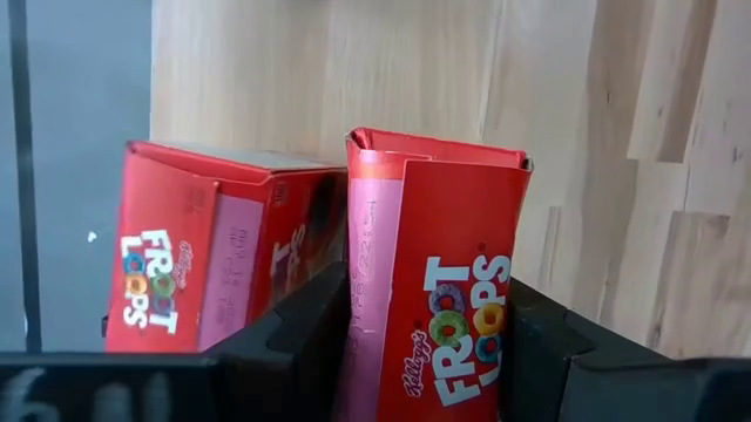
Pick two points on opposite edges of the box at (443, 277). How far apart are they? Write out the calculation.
True span ≈ 3.1 cm
Opposite edges: (350, 274), (507, 280)
Apparent span = √((507 − 350)² + (280 − 274)²) = 157 px
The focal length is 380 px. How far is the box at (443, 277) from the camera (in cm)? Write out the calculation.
Distance = focal length × true span / apparent span = 380 × 3.1 / 157 = 7.5 cm
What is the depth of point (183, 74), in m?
0.224
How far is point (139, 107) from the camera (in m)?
1.314
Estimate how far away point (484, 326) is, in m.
0.075
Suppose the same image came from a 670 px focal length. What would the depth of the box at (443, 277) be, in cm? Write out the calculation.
Distance = focal length × true span / apparent span = 670 × 3.1 / 157 = 13.2 cm
